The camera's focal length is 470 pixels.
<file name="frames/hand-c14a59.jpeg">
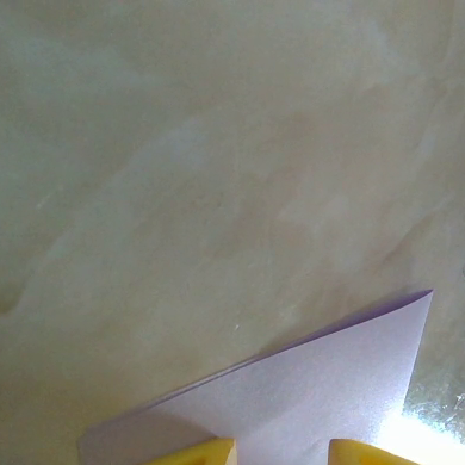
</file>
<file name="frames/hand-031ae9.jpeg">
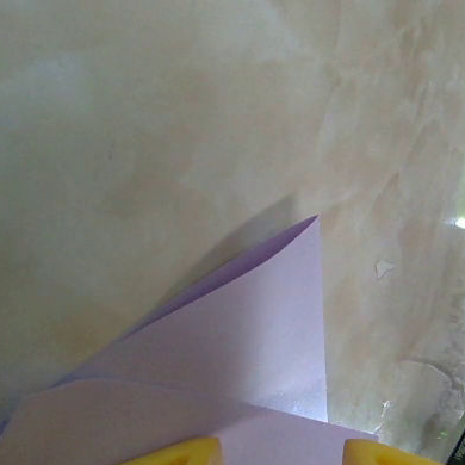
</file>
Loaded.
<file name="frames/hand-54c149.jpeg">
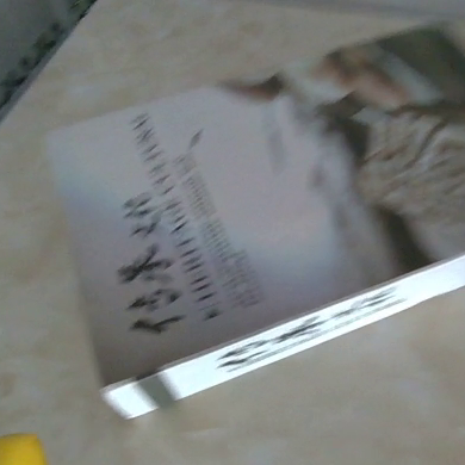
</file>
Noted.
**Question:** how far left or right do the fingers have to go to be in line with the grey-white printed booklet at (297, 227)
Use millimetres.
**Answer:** 8mm to the right.

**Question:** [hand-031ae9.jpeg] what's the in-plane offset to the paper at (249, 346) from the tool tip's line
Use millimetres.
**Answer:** 7mm to the left, 15mm up.

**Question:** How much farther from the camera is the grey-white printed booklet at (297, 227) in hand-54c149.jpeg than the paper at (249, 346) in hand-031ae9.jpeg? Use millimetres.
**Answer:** 132mm.

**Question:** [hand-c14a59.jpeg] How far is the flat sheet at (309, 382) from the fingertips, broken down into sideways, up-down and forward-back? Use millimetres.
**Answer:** 6mm to the right, 7mm up, 17mm forward.

